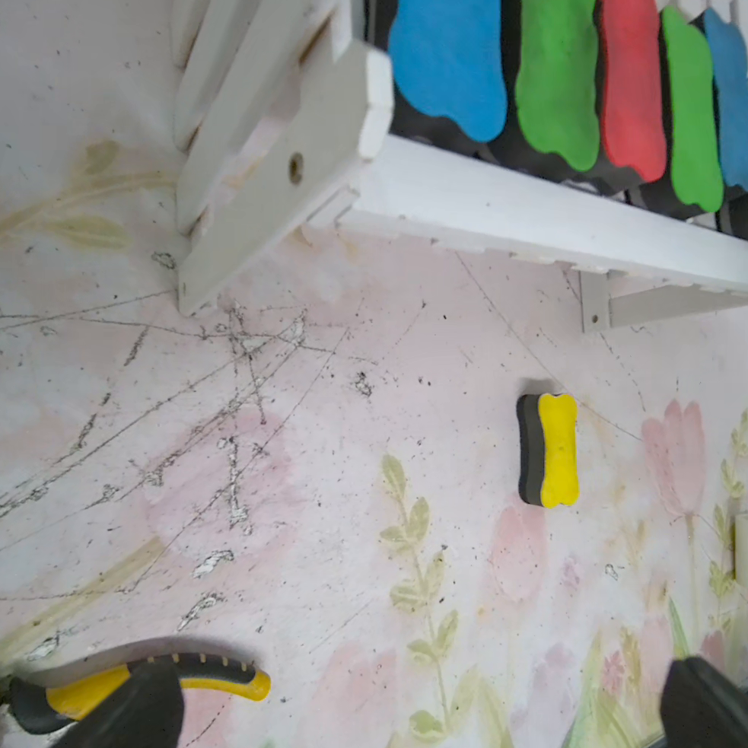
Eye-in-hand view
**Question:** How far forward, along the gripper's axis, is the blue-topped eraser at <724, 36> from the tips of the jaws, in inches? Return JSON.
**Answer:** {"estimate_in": 7.9}

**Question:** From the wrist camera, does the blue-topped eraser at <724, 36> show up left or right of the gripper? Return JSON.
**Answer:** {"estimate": "right"}

